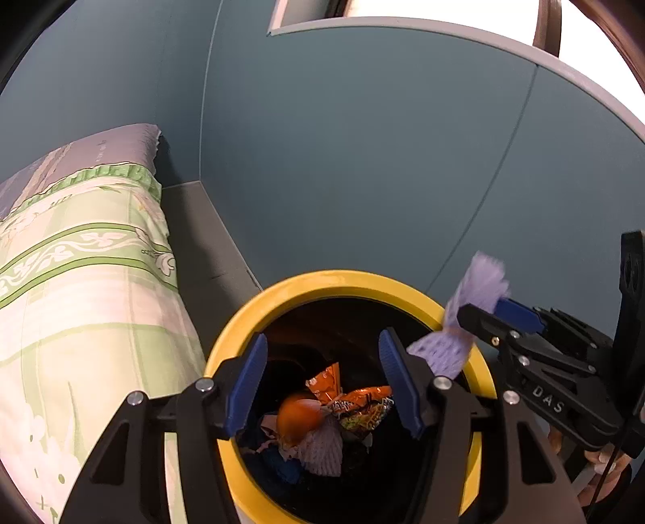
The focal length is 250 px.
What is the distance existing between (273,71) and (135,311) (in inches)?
25.21

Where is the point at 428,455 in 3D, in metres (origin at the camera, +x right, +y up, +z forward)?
(0.029, -0.050, 0.050)

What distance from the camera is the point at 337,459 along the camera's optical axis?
0.265 metres

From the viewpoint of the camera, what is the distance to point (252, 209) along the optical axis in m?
0.795

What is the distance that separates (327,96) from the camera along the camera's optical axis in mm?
381

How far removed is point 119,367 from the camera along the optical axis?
5.92 inches

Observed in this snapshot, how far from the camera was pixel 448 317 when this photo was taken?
0.162 meters

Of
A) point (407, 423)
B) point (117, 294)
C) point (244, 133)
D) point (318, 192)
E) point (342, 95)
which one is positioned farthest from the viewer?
point (244, 133)

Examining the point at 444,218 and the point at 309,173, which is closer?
the point at 444,218

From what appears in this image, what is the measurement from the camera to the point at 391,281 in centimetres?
26.7

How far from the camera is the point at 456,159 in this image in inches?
9.97

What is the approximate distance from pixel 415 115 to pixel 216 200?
1.117m

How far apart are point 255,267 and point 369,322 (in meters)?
0.704

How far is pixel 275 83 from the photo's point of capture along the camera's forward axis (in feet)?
1.615

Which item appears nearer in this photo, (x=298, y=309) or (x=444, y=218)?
(x=298, y=309)

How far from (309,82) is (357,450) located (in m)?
0.670

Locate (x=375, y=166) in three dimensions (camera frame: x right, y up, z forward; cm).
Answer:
(8.3, 17.1, 36.1)
